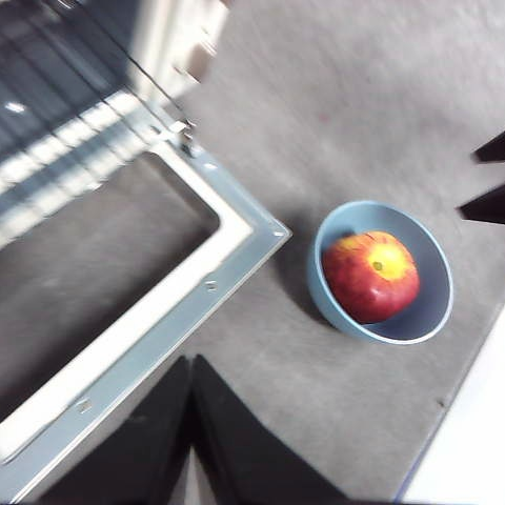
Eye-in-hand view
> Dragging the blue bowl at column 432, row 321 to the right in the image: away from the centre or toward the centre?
away from the centre
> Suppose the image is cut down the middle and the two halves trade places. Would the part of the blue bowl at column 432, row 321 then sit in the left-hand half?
yes
